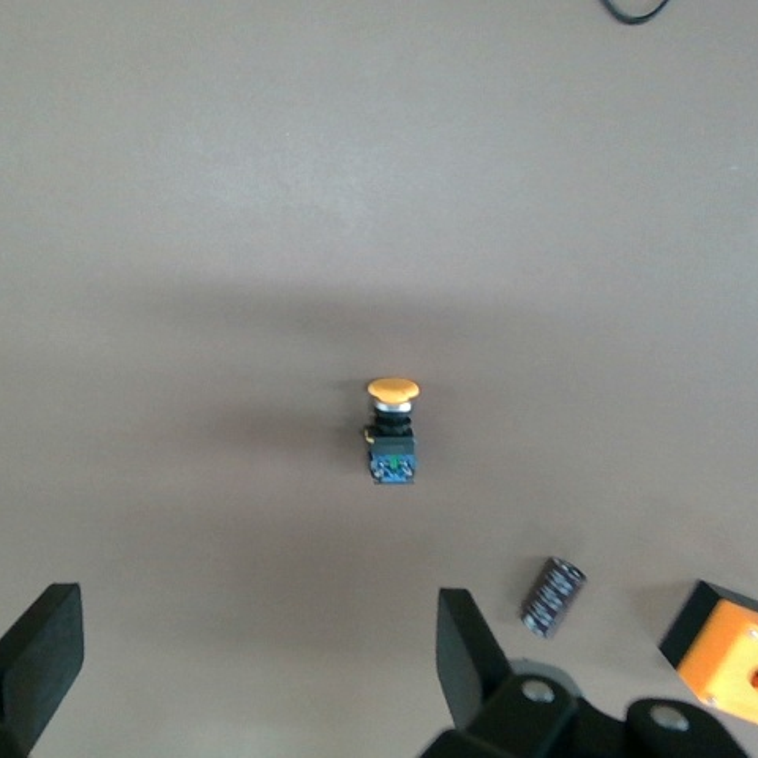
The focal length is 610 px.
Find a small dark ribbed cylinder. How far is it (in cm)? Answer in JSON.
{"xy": [559, 583], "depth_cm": 50.6}
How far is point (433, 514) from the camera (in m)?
0.52
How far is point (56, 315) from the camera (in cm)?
49.0
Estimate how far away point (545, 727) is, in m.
0.10
